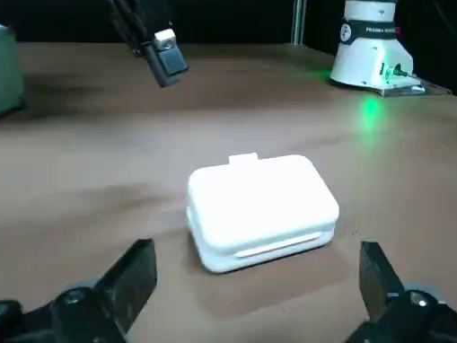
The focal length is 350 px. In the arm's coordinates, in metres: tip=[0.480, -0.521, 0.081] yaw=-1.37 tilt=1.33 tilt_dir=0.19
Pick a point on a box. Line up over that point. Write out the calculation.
Box: pixel (260, 210)
Spot straight below the gripper: below the image
Offset right in the image: about -0.004 m
Offset up in the image: about 0.087 m
Image right, in the arm's axes = (cos(yaw), sin(yaw)) = (cos(-1.37), sin(-1.37)) = (0.199, -0.980)
Image up, in the arm's axes = (-sin(yaw), cos(yaw)) = (0.980, 0.199)
Move = offset right * image right + offset up * image up = -0.004 * (0.199, -0.980) + 0.087 * (0.980, 0.199) = (0.084, 0.021) m
New position = tip + move = (0.480, -0.521) + (0.084, 0.021) = (0.564, -0.500) m
Distance to move = sqrt(0.084^2 + 0.021^2) = 0.087 m
Lined up to begin with (within 0.02 m)? 0.087 >= 0.02, so no
